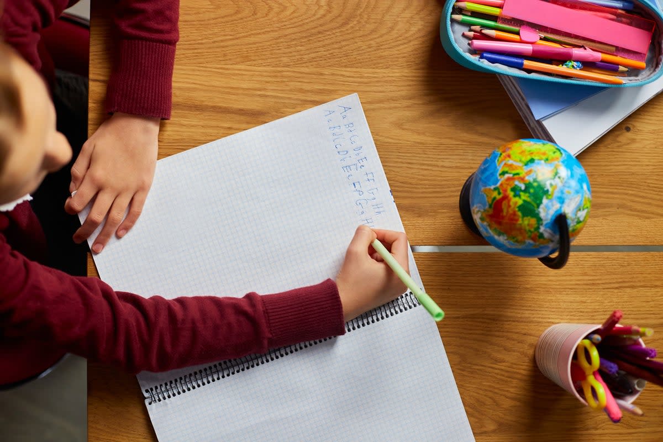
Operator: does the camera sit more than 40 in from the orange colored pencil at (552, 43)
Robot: No
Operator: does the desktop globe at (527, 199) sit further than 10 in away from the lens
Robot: Yes
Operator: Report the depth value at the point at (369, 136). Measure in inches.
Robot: About 28.1 in
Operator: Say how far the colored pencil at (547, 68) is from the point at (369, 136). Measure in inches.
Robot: About 7.0 in
